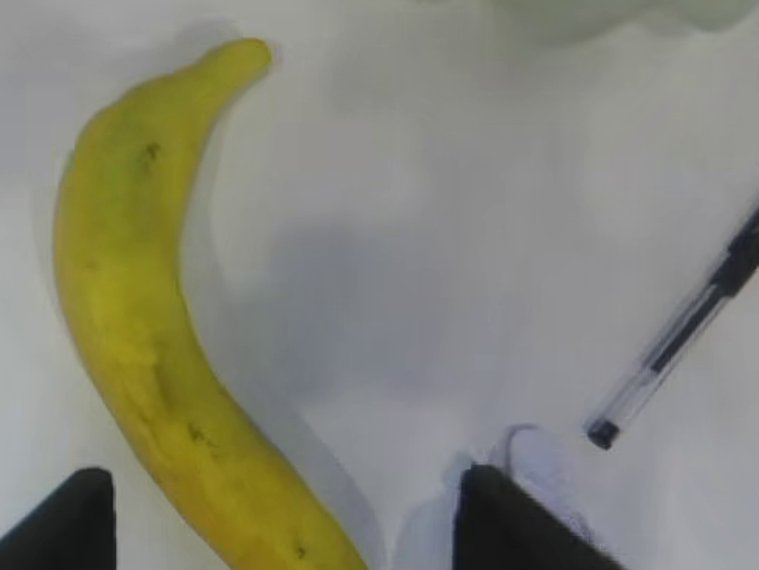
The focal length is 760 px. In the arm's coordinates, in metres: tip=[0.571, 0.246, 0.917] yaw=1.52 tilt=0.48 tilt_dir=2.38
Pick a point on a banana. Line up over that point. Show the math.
Banana: pixel (126, 183)
Where the gripper would land: (174, 430)
Offset right in the image ~ -0.012 m
Offset up in the image ~ 0.067 m
Image right, in the arm's axes = (cos(yaw), sin(yaw)) = (cos(1.52), sin(1.52)) = (0.051, 0.999)
Image up, in the arm's axes = (-sin(yaw), cos(yaw)) = (-0.999, 0.051)
Move = offset right * image right + offset up * image up = -0.012 * (0.051, 0.999) + 0.067 * (-0.999, 0.051) = (-0.068, -0.009) m
New position = tip + move = (0.571, 0.246) + (-0.068, -0.009) = (0.503, 0.237) m
Length of the move = sqrt((-0.068)**2 + (-0.009)**2) = 0.069 m
Lined up already (within 0.02 m)? 0.069 >= 0.02, so no
